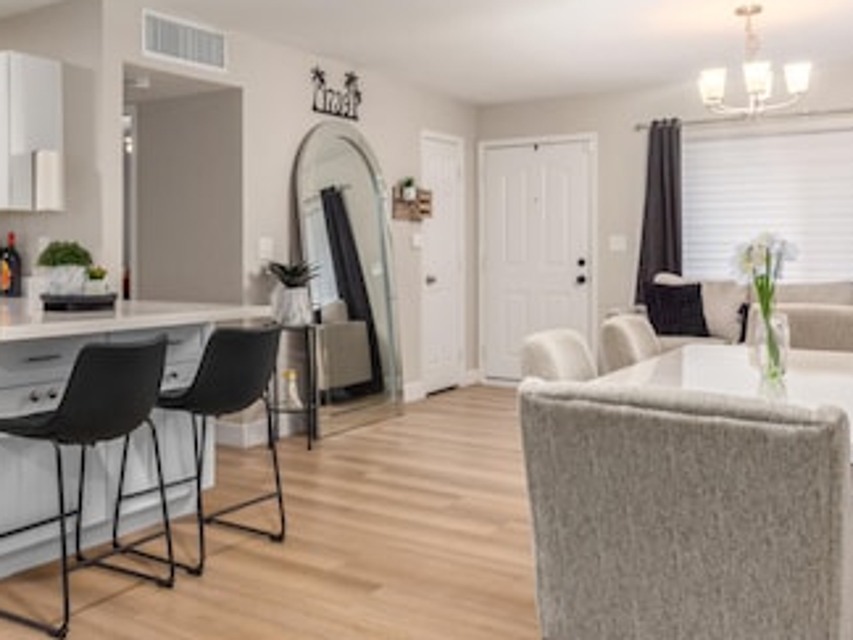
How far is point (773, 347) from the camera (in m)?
2.584
